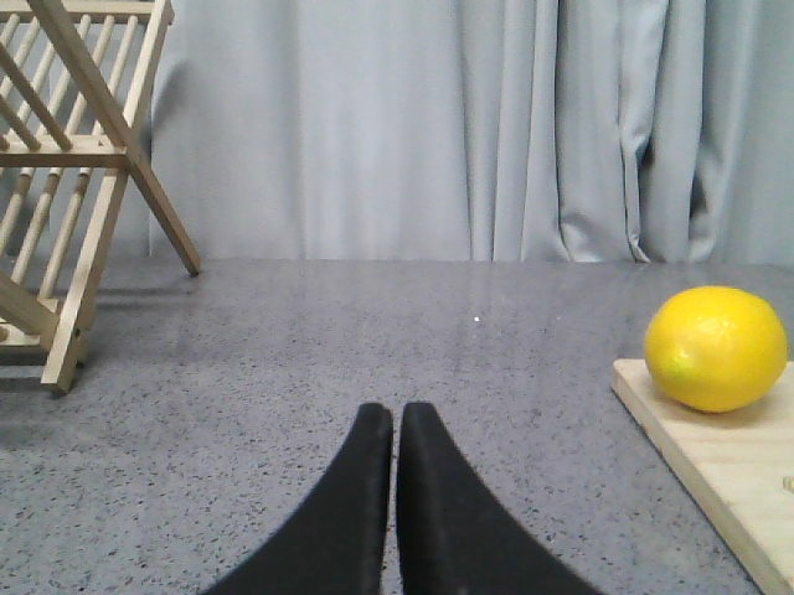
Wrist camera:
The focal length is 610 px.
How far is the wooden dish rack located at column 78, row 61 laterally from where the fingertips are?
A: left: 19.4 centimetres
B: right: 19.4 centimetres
A

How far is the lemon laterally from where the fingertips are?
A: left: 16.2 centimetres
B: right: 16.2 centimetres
B

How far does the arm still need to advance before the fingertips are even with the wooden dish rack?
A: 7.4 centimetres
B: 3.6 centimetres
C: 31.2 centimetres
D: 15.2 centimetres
C

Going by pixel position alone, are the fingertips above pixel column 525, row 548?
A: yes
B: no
A

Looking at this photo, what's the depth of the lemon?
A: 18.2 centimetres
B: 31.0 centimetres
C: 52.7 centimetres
B

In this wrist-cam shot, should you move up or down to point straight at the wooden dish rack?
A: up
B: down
A

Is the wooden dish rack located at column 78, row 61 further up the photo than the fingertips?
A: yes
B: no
A

